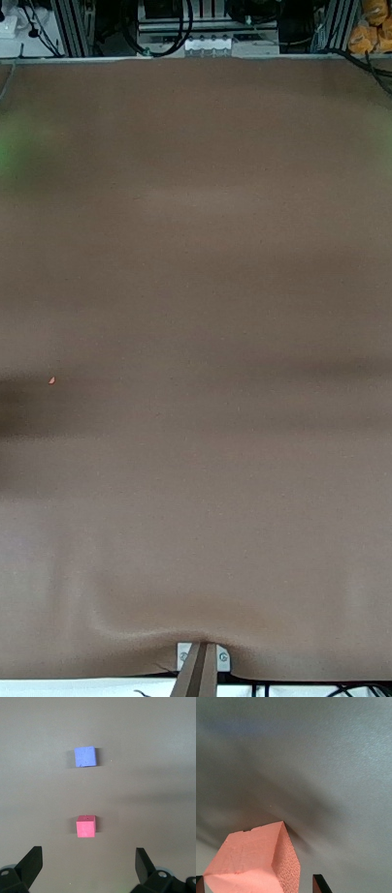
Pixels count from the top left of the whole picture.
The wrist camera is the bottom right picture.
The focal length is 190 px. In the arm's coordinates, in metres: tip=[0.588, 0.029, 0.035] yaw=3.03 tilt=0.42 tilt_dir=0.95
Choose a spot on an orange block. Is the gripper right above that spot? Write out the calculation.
Orange block: pixel (255, 880)
Spot straight below the gripper: (259, 879)
Error right in the image ≈ 0.004 m
Error up in the image ≈ 0.023 m
Image right, in the arm's axes = (cos(yaw), sin(yaw)) = (cos(3.03), sin(3.03)) = (-0.994, 0.111)
Image up, in the arm's axes = (-sin(yaw), cos(yaw)) = (-0.111, -0.994)
Move = error right × image right + error up × image up = 0.004 × (-0.994, 0.111) + 0.023 × (-0.111, -0.994) = (-0.007, -0.022) m
New position = tip + move = (0.588, 0.029) + (-0.007, -0.022) = (0.581, 0.007) m
Distance to move = √((-0.007)² + (-0.022)²) = 0.023 m
Lined up (within 0.02 m)? 0.023 ≥ 0.02, so no
